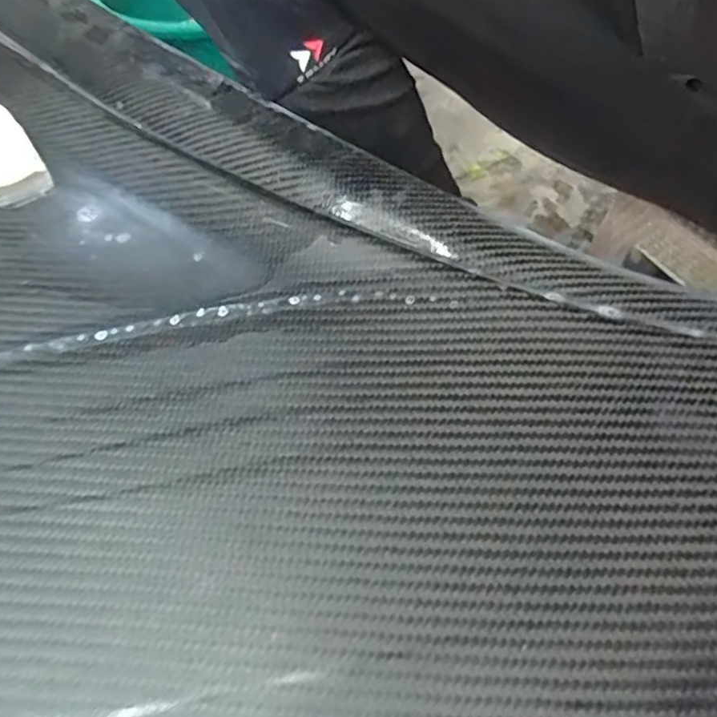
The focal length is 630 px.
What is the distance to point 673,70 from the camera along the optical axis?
0.309 m

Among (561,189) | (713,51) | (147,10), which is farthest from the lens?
(561,189)

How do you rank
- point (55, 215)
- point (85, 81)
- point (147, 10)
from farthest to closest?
point (147, 10), point (85, 81), point (55, 215)

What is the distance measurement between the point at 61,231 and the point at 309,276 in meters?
0.143

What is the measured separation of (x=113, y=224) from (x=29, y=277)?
49 mm

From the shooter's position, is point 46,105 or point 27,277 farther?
point 46,105

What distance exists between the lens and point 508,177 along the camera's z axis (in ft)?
2.593

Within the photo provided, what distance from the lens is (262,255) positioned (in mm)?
310

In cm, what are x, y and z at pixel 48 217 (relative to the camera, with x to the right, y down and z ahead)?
(-16.9, -7.7, 34.4)

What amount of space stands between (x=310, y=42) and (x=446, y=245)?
167 mm

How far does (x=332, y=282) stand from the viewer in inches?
11.71

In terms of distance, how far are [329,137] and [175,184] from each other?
0.316 ft

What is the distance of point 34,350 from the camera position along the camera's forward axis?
0.946ft

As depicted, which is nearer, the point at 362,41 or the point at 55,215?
the point at 55,215

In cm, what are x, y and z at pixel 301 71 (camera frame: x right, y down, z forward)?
(-3.5, -17.9, 38.2)

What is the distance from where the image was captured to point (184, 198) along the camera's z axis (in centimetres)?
34.1

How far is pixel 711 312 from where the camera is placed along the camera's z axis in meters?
0.271

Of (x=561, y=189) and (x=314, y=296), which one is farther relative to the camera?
(x=561, y=189)

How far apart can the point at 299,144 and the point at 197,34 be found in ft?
1.050

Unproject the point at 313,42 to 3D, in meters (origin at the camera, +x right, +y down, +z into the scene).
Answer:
(-0.027, -0.195, 0.376)

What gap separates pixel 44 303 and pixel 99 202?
0.239 feet

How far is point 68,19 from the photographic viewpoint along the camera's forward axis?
1.679 ft

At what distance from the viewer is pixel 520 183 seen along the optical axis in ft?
2.575
